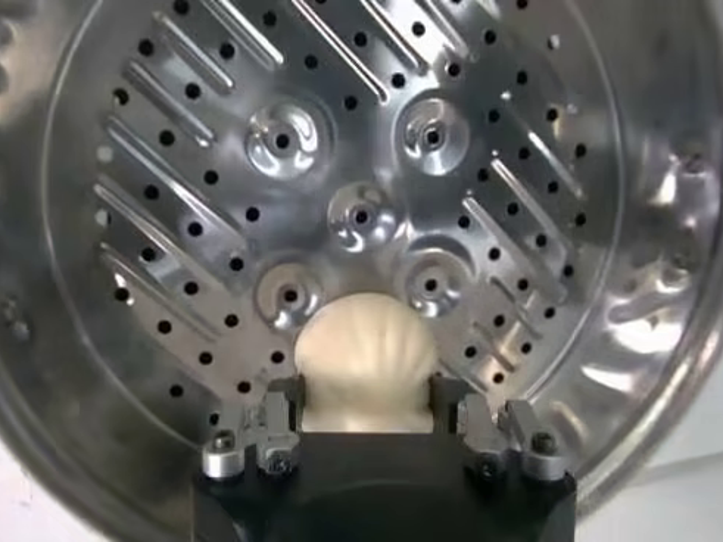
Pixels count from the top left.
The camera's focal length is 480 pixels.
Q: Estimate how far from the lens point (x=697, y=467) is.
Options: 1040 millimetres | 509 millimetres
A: 509 millimetres
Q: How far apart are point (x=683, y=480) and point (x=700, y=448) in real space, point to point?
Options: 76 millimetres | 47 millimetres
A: 47 millimetres
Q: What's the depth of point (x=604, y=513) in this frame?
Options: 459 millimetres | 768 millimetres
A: 459 millimetres
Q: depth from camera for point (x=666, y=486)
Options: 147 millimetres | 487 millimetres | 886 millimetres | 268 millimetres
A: 487 millimetres
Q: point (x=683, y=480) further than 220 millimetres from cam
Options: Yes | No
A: Yes
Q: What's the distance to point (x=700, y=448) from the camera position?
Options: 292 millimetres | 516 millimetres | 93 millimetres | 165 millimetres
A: 516 millimetres
